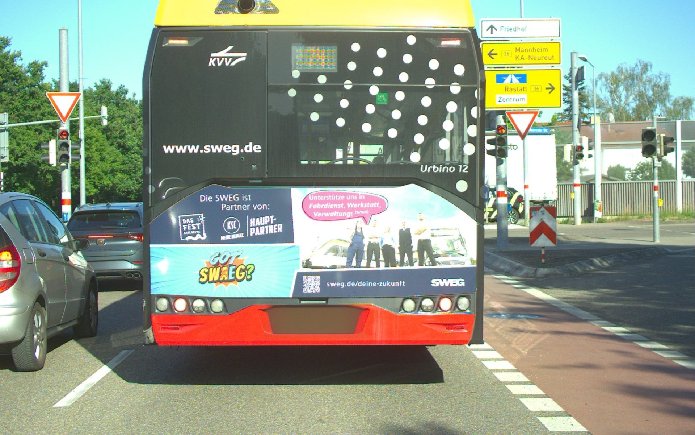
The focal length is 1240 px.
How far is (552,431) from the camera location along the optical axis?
26.6 ft

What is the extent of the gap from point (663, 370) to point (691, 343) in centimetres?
216

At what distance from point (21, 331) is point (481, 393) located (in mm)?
3876

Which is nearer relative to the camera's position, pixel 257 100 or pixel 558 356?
pixel 257 100

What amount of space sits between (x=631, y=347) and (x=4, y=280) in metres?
6.15

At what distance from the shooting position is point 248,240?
355 inches

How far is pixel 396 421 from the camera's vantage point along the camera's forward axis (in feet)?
28.0

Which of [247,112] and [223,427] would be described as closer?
[223,427]

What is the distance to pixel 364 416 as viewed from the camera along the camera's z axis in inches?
337

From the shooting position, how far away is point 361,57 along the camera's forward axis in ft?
29.5

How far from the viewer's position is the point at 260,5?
955 cm

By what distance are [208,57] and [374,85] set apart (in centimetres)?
123

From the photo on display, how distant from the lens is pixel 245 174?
29.8ft

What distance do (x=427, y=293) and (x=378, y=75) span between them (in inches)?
63.9

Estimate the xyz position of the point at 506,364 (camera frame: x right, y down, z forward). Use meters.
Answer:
(1.46, 1.36, 11.19)

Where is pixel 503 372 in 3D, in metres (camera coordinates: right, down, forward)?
(1.37, 1.37, 10.74)

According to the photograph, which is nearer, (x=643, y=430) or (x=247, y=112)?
(x=643, y=430)

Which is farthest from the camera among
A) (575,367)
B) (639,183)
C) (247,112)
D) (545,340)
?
(639,183)

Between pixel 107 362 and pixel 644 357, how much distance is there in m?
5.00

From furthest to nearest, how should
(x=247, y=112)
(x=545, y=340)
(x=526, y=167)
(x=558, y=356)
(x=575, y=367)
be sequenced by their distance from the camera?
(x=526, y=167), (x=545, y=340), (x=558, y=356), (x=575, y=367), (x=247, y=112)

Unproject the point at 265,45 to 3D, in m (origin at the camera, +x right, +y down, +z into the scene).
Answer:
(-0.58, -1.21, 9.02)

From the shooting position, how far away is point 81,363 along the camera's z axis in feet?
37.4

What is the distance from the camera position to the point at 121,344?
505 inches
